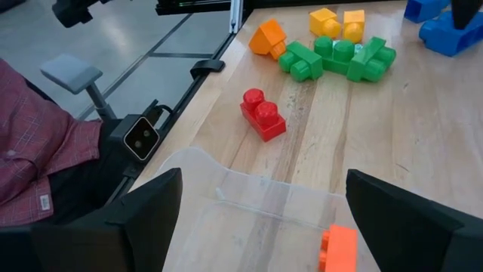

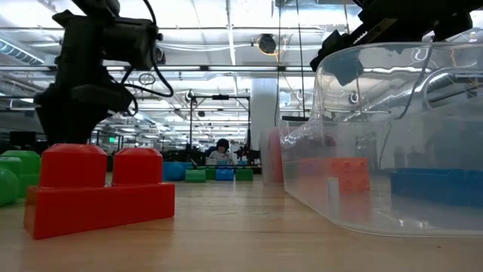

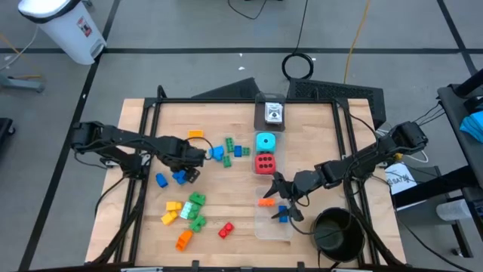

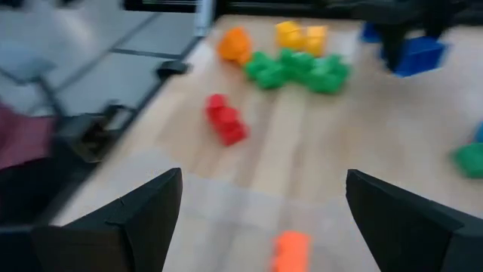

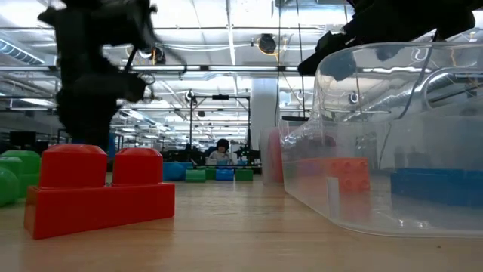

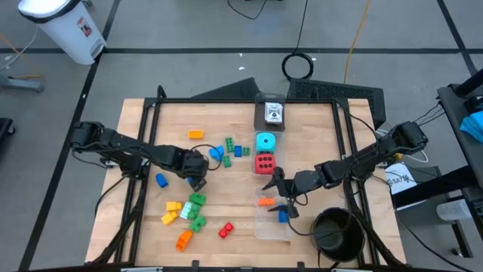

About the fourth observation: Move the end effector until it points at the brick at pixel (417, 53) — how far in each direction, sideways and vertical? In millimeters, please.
right 211, then up 48
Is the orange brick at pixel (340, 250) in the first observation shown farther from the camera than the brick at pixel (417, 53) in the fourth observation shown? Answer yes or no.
No.
